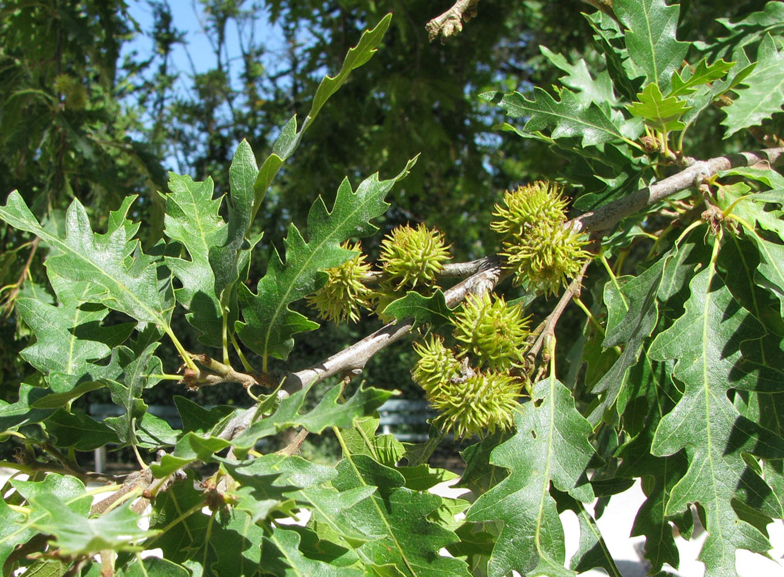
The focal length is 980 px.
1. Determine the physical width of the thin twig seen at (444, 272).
I'd put it at 0.5 centimetres.
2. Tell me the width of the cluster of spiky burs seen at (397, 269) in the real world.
About 3.0 centimetres across.
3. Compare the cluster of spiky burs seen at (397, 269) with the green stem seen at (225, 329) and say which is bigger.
Going with the cluster of spiky burs.
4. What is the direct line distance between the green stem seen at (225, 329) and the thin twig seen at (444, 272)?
About 7.9 centimetres, straight-line.
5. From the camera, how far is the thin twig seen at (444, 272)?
Approximately 34.8 centimetres.
